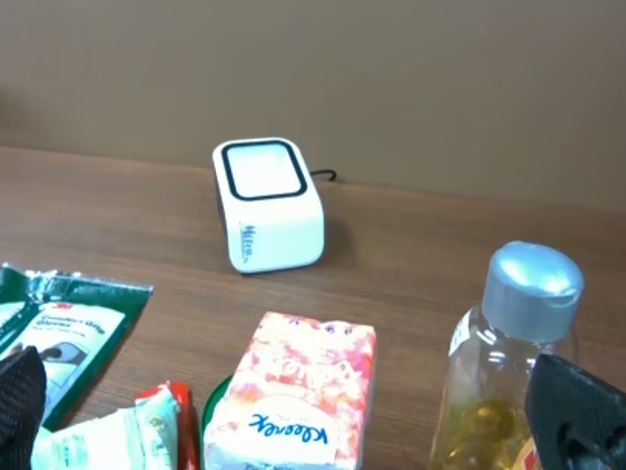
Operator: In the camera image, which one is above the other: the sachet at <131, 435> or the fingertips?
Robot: the fingertips
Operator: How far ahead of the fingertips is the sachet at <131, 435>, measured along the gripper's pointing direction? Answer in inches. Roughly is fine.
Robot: 4 inches
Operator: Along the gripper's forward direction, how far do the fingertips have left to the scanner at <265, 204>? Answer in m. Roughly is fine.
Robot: 0.33 meters
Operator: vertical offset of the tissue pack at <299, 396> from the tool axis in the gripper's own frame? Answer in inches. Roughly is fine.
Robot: 3 inches down
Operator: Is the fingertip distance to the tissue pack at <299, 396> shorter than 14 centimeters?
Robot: yes
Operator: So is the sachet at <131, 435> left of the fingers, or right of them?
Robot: left
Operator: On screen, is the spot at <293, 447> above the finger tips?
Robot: no
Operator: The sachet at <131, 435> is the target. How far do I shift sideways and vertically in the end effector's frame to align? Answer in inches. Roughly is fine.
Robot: 3 inches to the left, 6 inches down
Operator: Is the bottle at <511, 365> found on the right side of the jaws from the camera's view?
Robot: yes
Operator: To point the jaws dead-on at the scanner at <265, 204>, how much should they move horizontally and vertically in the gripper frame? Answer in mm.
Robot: 21 millimeters to the left, 122 millimeters down
